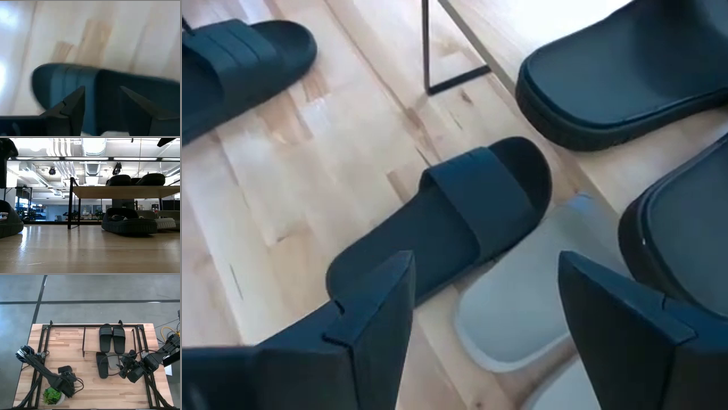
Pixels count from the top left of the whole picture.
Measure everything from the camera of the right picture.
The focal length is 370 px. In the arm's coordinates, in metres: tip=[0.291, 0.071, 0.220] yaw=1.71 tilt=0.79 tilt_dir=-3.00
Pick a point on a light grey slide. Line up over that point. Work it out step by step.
Light grey slide: at (536, 302)
Spot straight below the gripper: (475, 338)
Gap right in the image ~ 0.054 m
Gap up in the image ~ 0.030 m
Image right, in the arm's axes = (cos(yaw), sin(yaw)) = (cos(1.71), sin(1.71)) = (-0.139, 0.990)
Image up, in the arm's axes = (-sin(yaw), cos(yaw)) = (-0.990, -0.139)
Move = gap right * image right + gap up * image up = 0.054 * (-0.139, 0.990) + 0.030 * (-0.990, -0.139) = (-0.037, 0.049) m
Target = tip + move = (0.291, 0.071) + (-0.037, 0.049) = (0.254, 0.120) m
Length of the move = sqrt((-0.037)**2 + 0.049**2) = 0.061 m
Lined up before moving (within 0.02 m)? 0.061 >= 0.02, so no
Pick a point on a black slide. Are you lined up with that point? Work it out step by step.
Black slide: at (442, 228)
Spot straight below the gripper: (475, 338)
Gap right in the image ~ -0.029 m
Gap up in the image ~ 0.088 m
Image right, in the arm's axes = (cos(yaw), sin(yaw)) = (cos(1.71), sin(1.71)) = (-0.139, 0.990)
Image up, in the arm's axes = (-sin(yaw), cos(yaw)) = (-0.990, -0.139)
Move = gap right * image right + gap up * image up = -0.029 * (-0.139, 0.990) + 0.088 * (-0.990, -0.139) = (-0.083, -0.041) m
Target = tip + move = (0.291, 0.071) + (-0.083, -0.041) = (0.208, 0.030) m
Length of the move = sqrt((-0.083)**2 + (-0.041)**2) = 0.093 m
Lined up (within 0.02 m)? 0.093 >= 0.02, so no
